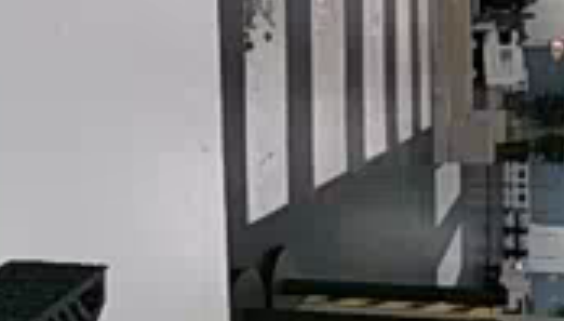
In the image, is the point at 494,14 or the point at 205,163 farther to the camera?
the point at 494,14

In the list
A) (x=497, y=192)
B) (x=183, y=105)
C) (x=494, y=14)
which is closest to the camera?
(x=183, y=105)

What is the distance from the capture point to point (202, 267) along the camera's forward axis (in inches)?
24.18

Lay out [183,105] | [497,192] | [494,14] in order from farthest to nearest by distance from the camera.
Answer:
[497,192], [494,14], [183,105]

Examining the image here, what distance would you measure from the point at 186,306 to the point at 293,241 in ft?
8.084

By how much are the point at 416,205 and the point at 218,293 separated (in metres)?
5.237

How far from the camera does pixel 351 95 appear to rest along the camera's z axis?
3817mm

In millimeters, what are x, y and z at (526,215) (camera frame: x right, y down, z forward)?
(4370, 984, 12337)

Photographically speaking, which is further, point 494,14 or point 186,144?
point 494,14

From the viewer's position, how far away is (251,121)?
257.6 centimetres

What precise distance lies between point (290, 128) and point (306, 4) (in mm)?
571

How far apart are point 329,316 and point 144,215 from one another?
1.925 metres

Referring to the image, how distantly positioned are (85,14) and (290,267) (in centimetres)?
260.2

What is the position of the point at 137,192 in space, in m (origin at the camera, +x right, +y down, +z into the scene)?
(-0.100, 0.021, 0.518)

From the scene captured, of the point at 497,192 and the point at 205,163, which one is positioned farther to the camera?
the point at 497,192

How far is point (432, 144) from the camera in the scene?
21.533ft

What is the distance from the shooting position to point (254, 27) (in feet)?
8.476

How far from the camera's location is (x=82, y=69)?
1.496ft

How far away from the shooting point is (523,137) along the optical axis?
476.17 inches

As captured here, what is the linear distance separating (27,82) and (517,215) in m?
12.764

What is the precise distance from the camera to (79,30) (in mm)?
449

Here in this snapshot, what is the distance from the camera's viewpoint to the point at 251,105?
2570mm

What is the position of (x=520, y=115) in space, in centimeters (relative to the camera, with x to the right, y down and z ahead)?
(422.9, -79.5, 1209.9)
